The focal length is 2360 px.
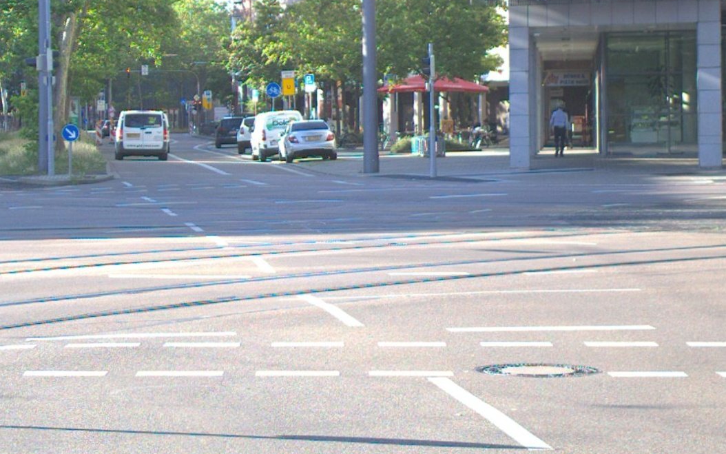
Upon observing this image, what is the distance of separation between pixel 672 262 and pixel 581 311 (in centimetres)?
661

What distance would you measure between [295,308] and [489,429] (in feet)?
24.2

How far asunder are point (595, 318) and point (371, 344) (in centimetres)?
257

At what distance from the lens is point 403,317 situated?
18.3 metres

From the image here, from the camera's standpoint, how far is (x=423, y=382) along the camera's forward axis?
45.8 ft

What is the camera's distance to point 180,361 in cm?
1512

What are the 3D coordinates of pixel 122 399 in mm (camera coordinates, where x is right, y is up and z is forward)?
(-1328, -946, 13038)

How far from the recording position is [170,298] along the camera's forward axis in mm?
20564

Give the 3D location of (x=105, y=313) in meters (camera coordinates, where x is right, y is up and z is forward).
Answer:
(-2.09, -0.70, 19.18)

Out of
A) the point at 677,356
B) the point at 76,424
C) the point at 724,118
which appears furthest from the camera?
the point at 724,118

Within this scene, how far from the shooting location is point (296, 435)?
38.4 ft

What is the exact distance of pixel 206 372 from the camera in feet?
47.3

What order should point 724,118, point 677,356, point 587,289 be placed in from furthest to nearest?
point 724,118 > point 587,289 > point 677,356

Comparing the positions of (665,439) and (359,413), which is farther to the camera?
(359,413)

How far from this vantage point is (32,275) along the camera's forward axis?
2357 centimetres

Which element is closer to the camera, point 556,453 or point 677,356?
point 556,453

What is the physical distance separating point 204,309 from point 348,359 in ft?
14.0

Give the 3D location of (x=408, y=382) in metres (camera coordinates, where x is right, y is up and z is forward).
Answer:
(0.26, -0.91, 14.01)

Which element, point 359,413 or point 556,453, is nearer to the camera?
point 556,453

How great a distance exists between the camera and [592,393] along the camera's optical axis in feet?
44.3

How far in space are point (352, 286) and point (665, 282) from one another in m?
2.83

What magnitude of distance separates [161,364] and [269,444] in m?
3.76

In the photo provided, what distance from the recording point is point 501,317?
59.9ft
